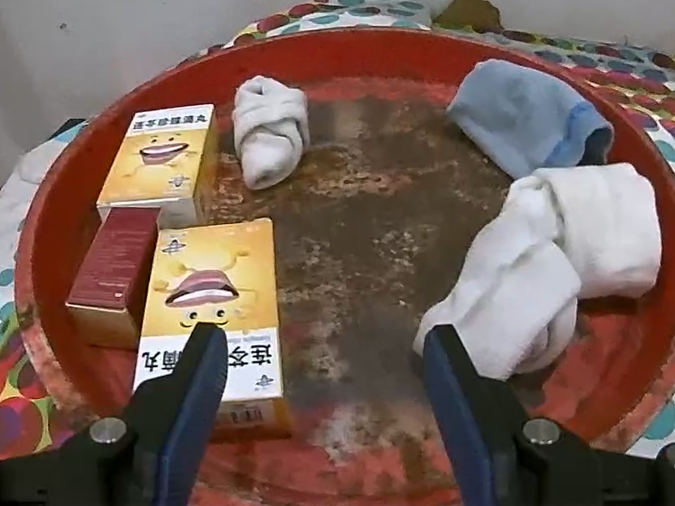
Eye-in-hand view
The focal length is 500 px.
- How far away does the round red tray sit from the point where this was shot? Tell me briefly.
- 0.148 meters from the camera.
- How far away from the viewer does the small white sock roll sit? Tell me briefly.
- Maybe 0.264 meters.
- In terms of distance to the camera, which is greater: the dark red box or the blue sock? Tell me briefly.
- the blue sock
